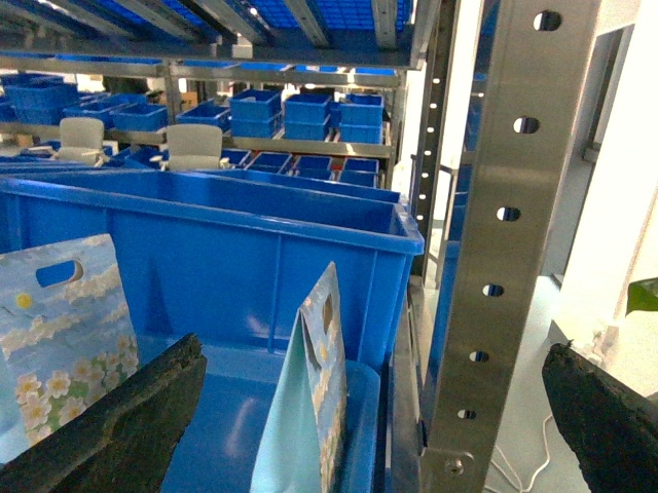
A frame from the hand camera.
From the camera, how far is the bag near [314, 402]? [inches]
It's roughly 9.3 in from the lens.
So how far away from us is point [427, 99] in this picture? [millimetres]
Looks like 811 mm.
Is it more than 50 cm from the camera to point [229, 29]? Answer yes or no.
Yes.
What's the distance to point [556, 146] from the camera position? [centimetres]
Maybe 21.9 cm.
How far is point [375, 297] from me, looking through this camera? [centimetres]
43.2 cm from the camera.
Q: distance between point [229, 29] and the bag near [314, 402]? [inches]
36.3 in or so.
